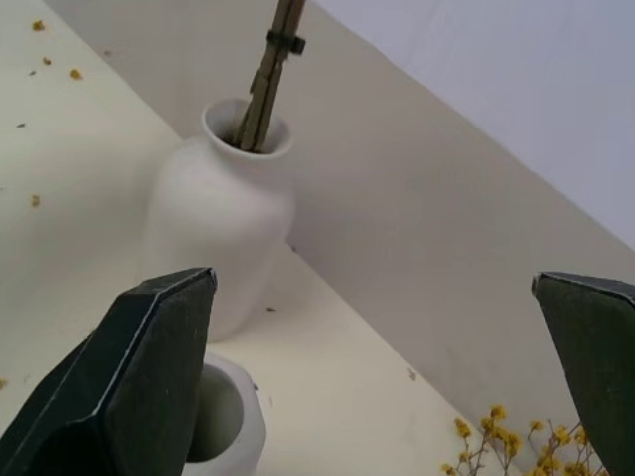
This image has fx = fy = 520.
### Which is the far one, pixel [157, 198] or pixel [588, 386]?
Pixel [157, 198].

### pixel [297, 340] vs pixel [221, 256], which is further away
Pixel [297, 340].

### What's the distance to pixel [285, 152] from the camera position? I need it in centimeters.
~26.8 cm.

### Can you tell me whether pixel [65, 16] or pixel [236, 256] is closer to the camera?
Pixel [236, 256].

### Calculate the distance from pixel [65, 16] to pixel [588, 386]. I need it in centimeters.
~60.4 cm.

